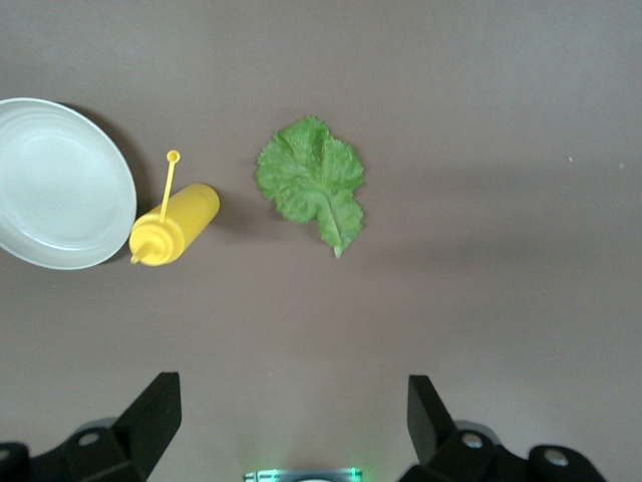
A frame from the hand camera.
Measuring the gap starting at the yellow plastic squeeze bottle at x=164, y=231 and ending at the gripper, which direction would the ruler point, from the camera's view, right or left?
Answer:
right
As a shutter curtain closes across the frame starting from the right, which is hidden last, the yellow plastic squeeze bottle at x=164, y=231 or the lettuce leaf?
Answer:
the yellow plastic squeeze bottle
